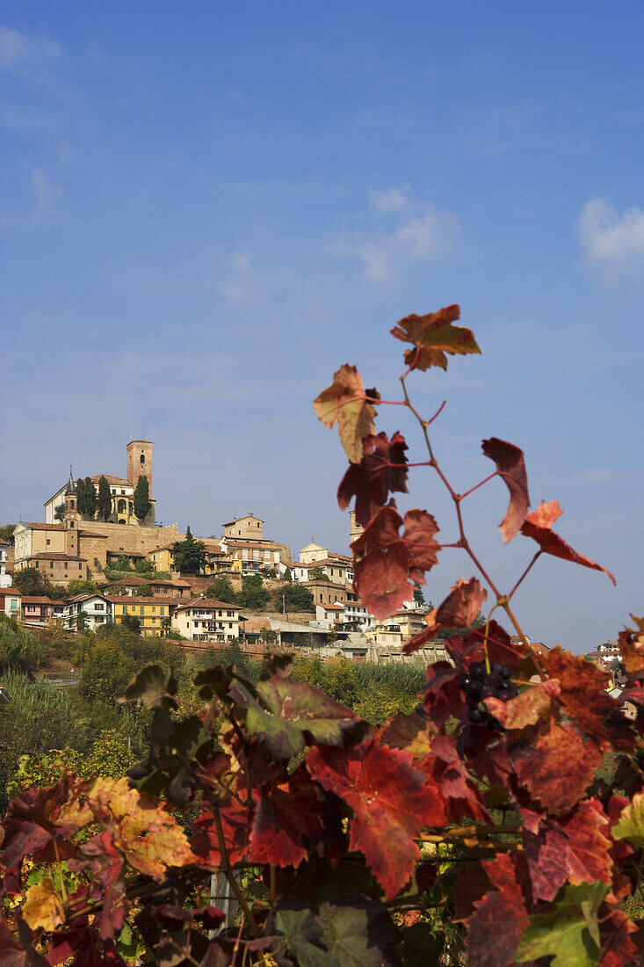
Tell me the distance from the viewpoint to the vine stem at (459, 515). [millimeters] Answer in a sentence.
The camera is separated from the vine stem at (459, 515) by 1472 mm.

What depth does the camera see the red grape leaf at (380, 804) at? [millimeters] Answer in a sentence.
The red grape leaf at (380, 804) appears at a camera distance of 1474 mm.

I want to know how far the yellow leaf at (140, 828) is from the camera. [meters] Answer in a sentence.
From where the picture was taken, the yellow leaf at (140, 828) is about 1.484 m away.

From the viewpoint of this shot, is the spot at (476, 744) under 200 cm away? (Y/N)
Y

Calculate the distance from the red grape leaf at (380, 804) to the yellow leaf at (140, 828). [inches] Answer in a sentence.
The distance from the red grape leaf at (380, 804) to the yellow leaf at (140, 828) is 10.9 in.

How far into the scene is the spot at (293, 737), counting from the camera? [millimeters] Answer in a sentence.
The camera is separated from the spot at (293, 737) by 1469 mm.

